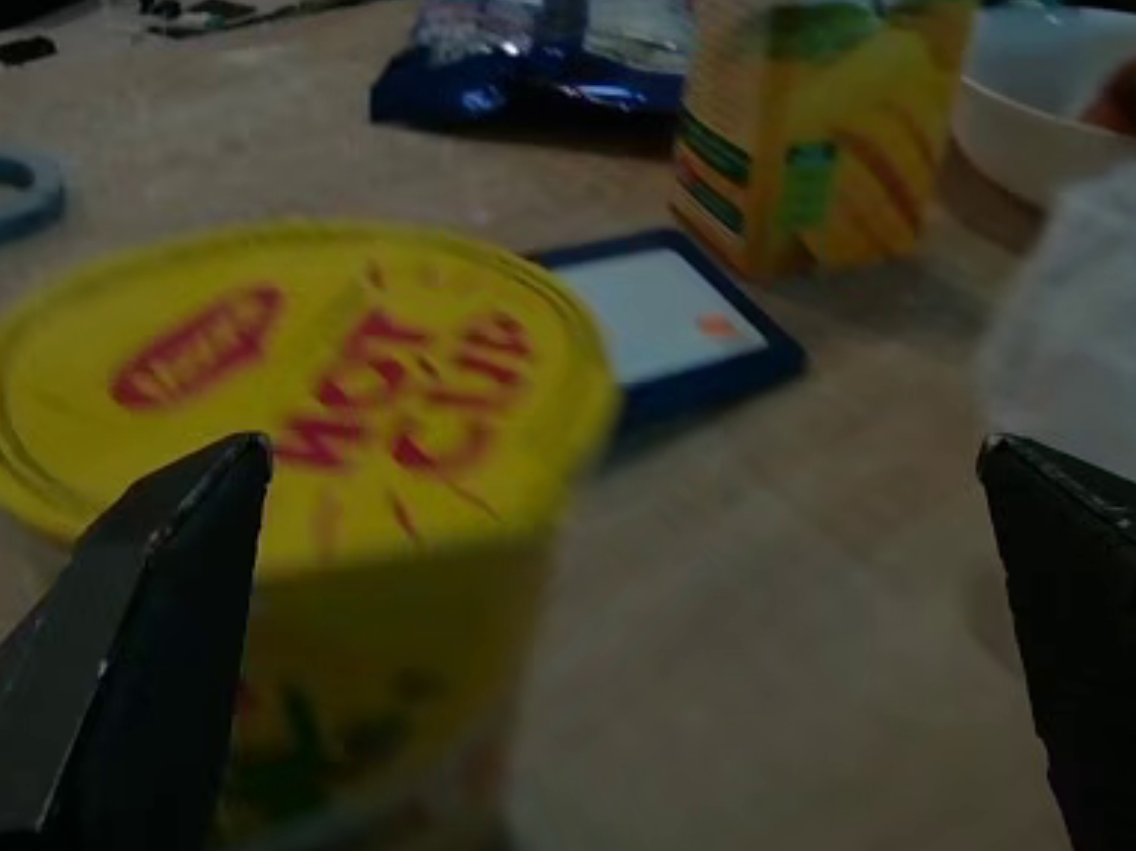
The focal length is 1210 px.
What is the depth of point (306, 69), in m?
0.572
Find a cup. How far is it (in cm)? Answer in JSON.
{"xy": [301, 606], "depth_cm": 14.3}
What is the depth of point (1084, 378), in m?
0.263
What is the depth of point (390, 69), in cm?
51.9
